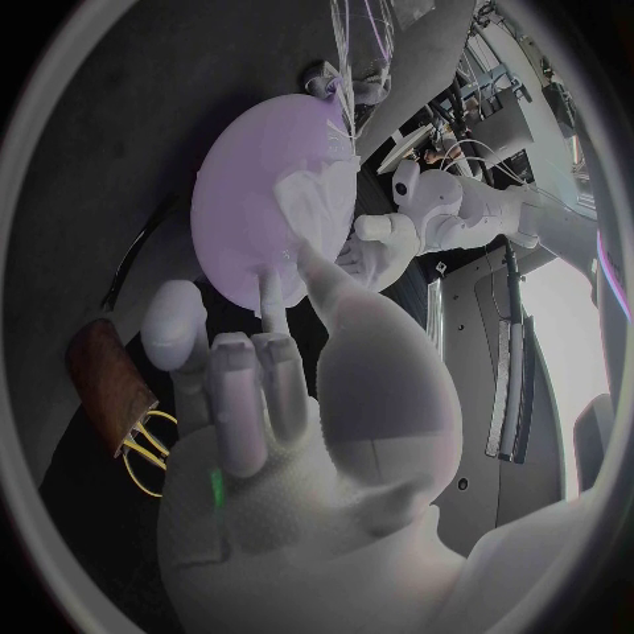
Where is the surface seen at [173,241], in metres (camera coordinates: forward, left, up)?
(0.180, 0.179, 0.078)

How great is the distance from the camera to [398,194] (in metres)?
0.220

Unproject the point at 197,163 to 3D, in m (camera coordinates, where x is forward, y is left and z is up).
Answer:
(0.125, 0.111, 0.118)

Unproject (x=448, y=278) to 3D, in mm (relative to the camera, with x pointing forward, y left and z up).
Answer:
(2219, -2056, 466)

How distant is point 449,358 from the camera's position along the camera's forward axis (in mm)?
1552

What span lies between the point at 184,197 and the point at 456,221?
1.167 feet

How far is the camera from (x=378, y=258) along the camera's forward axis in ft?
0.803

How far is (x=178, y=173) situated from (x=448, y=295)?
2.793 meters

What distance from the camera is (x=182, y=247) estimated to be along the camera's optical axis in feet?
0.681

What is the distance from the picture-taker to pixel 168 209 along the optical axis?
0.445ft

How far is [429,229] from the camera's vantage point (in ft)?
0.726

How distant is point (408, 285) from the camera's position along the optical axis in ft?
6.467

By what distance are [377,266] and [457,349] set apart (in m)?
1.961

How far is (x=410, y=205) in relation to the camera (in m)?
0.219

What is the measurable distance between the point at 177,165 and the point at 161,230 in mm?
70

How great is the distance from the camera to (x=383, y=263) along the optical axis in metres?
0.243
